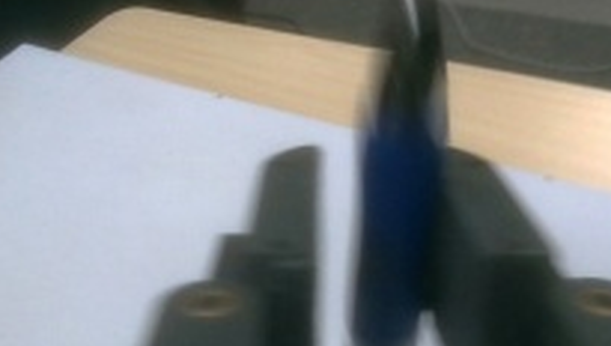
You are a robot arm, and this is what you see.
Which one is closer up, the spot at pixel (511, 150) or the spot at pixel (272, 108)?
spot at pixel (511, 150)
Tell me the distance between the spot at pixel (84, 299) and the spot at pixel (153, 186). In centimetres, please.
7.3
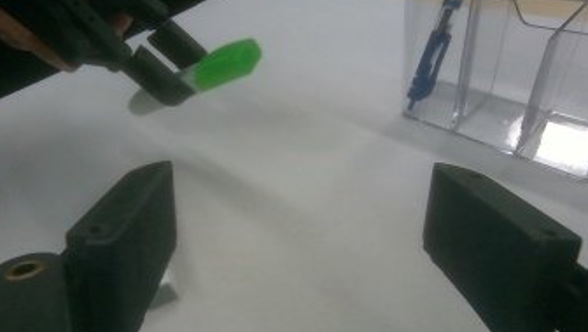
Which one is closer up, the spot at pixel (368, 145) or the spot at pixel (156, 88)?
spot at pixel (156, 88)
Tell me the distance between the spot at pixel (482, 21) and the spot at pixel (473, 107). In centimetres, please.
5.8
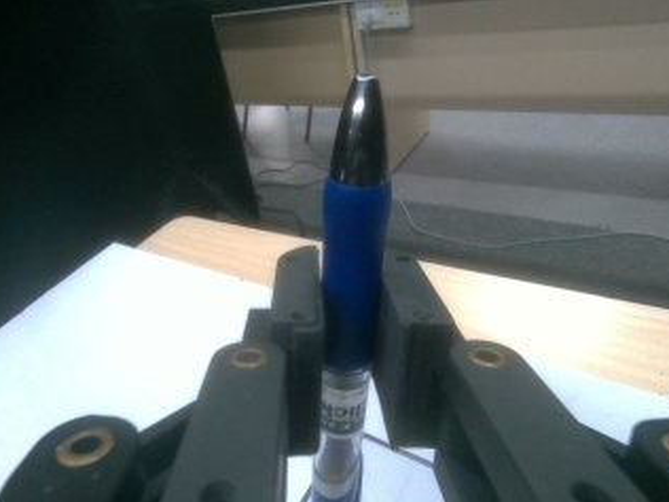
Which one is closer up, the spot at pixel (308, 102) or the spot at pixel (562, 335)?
spot at pixel (562, 335)
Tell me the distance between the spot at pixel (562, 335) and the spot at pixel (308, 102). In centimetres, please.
161.8
